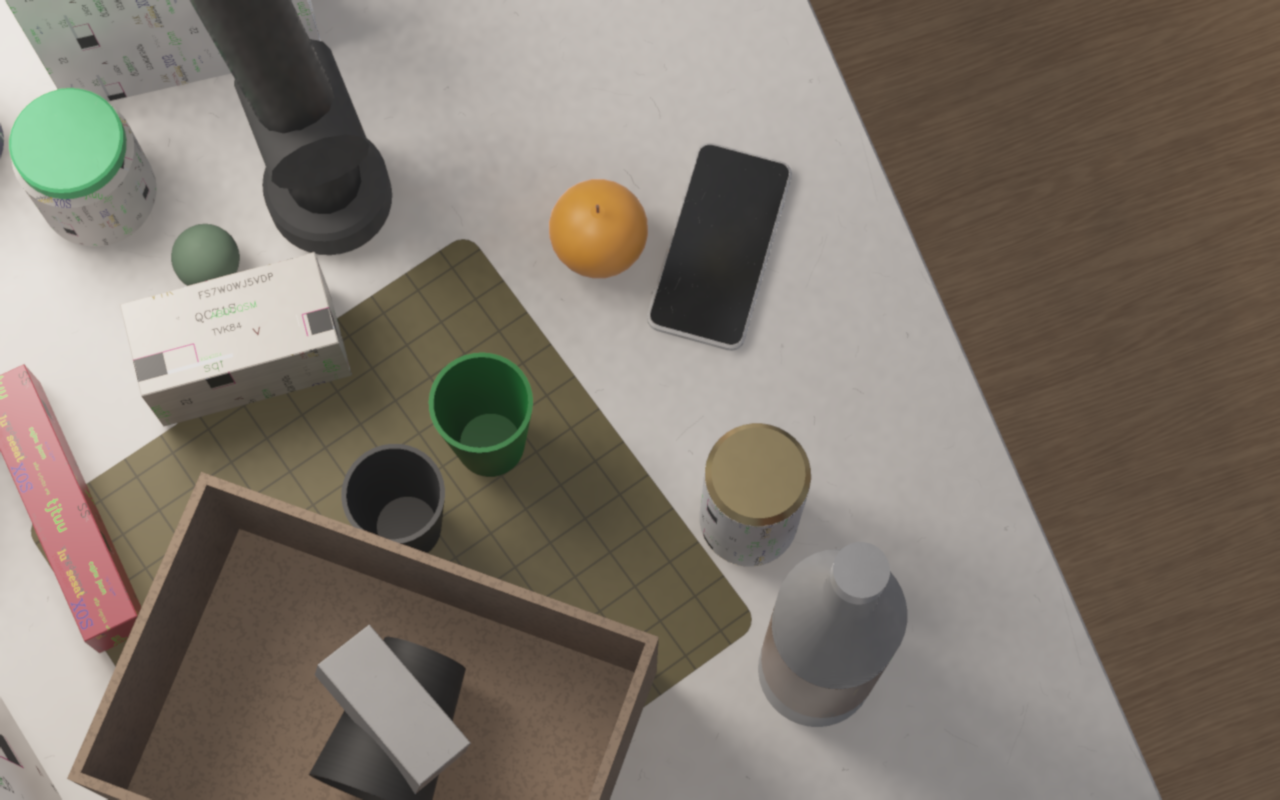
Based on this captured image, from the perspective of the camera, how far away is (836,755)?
1.413m

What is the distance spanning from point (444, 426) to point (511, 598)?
5.44 inches

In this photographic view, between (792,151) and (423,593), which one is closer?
(423,593)

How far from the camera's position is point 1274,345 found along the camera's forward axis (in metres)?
2.177

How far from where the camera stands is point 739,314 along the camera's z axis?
1.492 meters

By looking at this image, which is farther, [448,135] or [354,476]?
[448,135]

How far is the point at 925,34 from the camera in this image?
227.6 centimetres

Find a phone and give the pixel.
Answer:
(719, 246)

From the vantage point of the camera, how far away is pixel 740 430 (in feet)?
4.428

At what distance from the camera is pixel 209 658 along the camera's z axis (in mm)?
1427

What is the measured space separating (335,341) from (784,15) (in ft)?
1.354

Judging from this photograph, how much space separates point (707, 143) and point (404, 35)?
23.3 cm

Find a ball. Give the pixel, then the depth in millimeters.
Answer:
(204, 254), 1464 millimeters

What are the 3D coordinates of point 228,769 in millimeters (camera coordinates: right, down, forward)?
(-266, 239, 1406)

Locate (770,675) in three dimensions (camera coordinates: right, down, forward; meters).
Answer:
(0.081, 0.172, 1.356)

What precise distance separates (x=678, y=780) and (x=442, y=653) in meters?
0.175

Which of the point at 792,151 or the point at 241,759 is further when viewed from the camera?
the point at 792,151

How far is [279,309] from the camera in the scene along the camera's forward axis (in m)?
1.425

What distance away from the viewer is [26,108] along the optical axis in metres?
1.439
